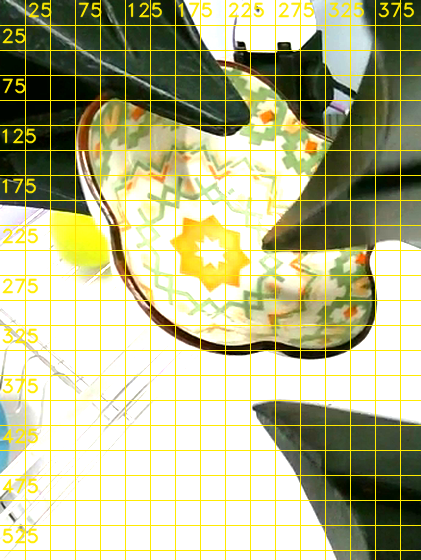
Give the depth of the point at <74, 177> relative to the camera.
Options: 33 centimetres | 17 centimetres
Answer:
17 centimetres
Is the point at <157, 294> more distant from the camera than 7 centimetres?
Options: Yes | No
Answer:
Yes
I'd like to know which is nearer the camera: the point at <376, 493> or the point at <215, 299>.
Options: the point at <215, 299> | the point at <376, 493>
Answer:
the point at <376, 493>
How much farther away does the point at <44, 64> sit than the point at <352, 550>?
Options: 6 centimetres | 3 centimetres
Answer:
6 centimetres
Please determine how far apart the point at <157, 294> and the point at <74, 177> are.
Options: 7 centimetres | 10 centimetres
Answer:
7 centimetres
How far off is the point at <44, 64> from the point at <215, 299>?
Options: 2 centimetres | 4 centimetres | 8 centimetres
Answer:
8 centimetres
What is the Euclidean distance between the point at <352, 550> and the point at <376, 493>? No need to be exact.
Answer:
1 centimetre
